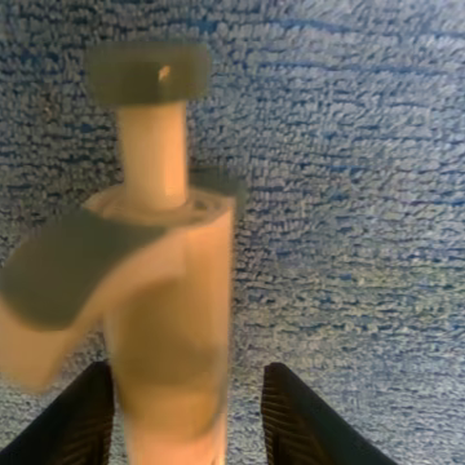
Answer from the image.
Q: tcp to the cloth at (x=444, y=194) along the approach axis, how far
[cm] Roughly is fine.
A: Around 3 centimetres forward.
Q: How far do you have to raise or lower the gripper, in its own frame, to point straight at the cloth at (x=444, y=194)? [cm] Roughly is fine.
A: It's 4 centimetres up in the gripper's frame.
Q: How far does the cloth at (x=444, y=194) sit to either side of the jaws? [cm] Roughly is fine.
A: It's 6 centimetres to the right.
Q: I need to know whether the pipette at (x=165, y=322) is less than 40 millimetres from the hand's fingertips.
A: Yes.
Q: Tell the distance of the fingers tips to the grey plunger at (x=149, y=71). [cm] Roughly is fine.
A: approx 7 centimetres
